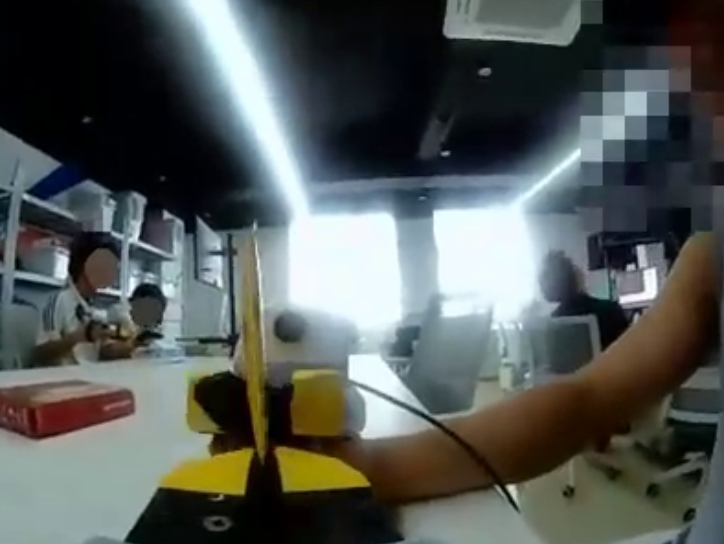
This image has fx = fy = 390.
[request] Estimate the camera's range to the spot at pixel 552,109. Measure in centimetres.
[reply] 321.5
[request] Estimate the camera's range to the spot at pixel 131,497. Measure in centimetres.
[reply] 26.6
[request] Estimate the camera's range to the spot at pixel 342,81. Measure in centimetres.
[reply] 291.8
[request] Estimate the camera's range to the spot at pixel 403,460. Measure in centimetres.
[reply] 29.8
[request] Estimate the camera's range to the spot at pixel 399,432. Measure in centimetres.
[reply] 53.6
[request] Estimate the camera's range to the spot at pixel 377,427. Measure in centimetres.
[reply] 57.2
